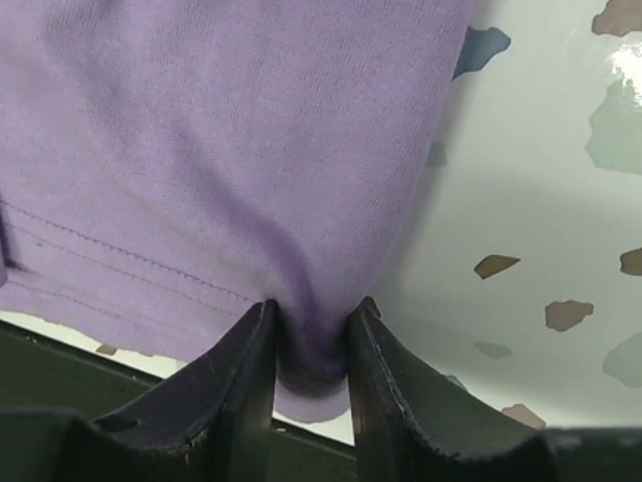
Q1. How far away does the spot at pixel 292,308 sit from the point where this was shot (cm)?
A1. 14.1 centimetres

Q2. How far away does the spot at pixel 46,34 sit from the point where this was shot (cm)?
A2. 12.0 centimetres

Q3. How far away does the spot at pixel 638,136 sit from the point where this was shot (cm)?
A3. 10.8 centimetres

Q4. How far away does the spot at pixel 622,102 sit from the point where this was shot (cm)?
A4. 10.5 centimetres

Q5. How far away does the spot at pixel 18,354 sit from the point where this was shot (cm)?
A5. 20.1 centimetres

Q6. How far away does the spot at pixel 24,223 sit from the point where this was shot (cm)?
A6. 15.8 centimetres

